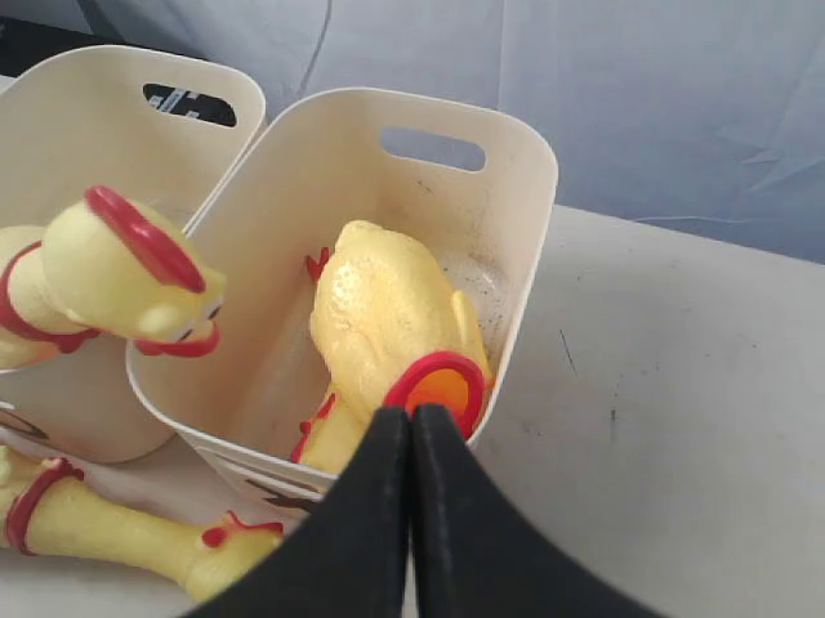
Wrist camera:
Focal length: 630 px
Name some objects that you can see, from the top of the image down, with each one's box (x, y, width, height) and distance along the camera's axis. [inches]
- beige plastic bin: [0, 46, 266, 416], 18.2 in
- beige plastic bin: [128, 89, 430, 421], 16.9 in
- yellow rubber chicken: [0, 185, 226, 185], 6.8 in
- yellow rubber chicken: [291, 220, 201, 254], 11.8 in
- yellow rubber chicken: [0, 445, 282, 156], 13.2 in

